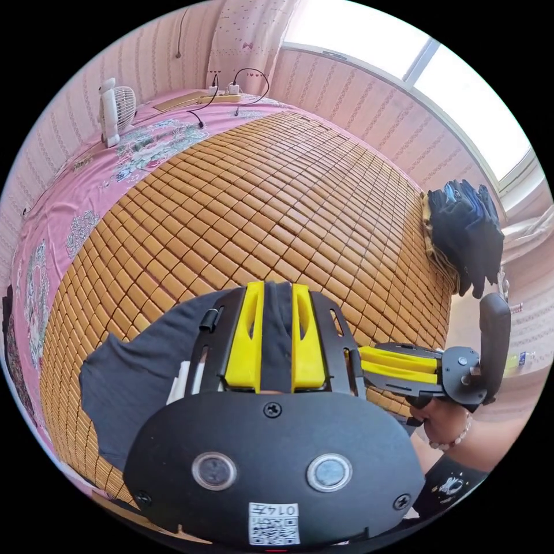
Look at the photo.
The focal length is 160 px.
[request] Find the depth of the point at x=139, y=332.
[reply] It's 16.8 cm away.
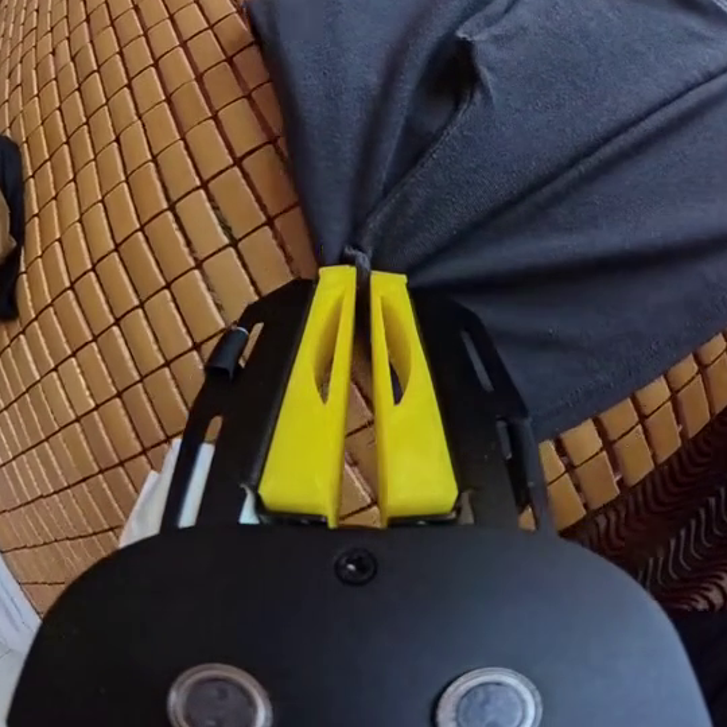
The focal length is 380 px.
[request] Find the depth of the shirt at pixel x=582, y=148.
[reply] It's 15.8 cm away.
